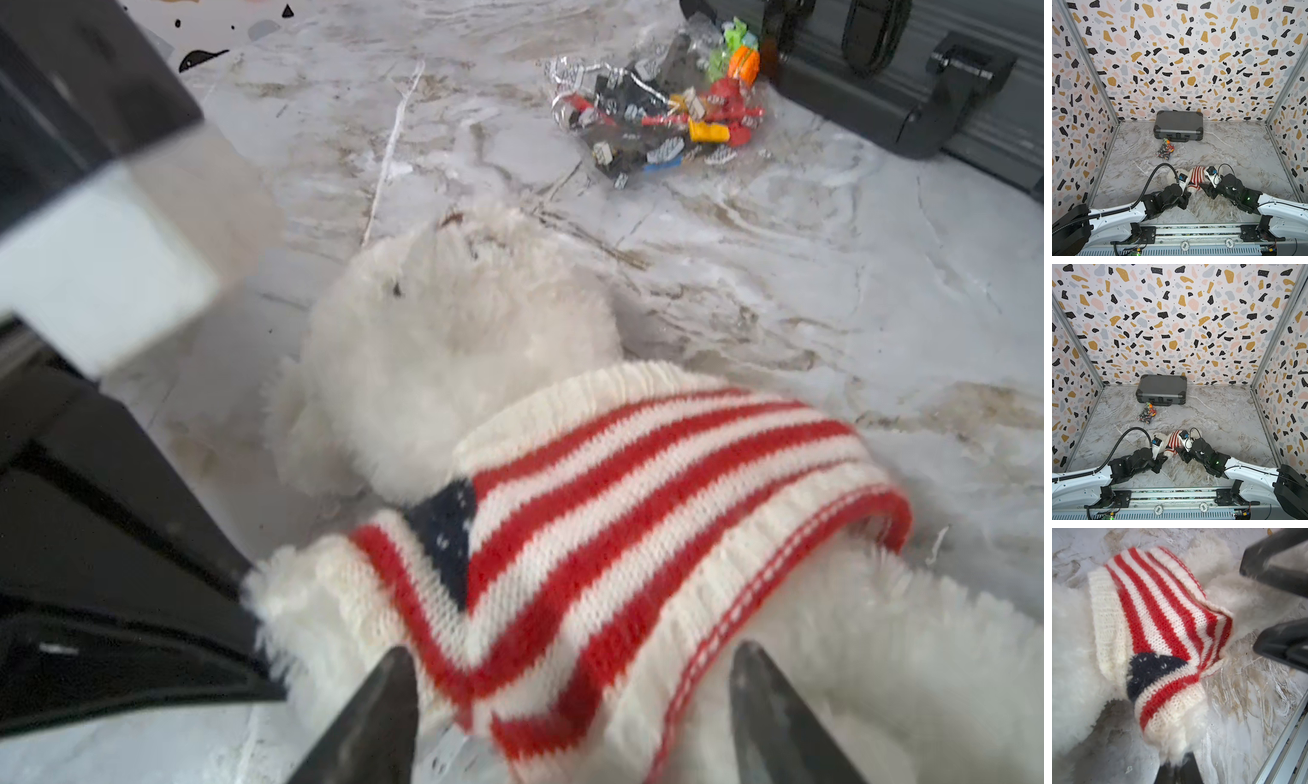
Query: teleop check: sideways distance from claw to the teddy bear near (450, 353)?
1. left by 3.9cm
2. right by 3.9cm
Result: 1
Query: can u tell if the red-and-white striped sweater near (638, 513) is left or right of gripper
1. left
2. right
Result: 2
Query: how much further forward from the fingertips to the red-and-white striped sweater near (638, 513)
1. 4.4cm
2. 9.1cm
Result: 1
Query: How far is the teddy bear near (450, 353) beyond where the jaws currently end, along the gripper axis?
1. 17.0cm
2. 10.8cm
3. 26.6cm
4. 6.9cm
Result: 2
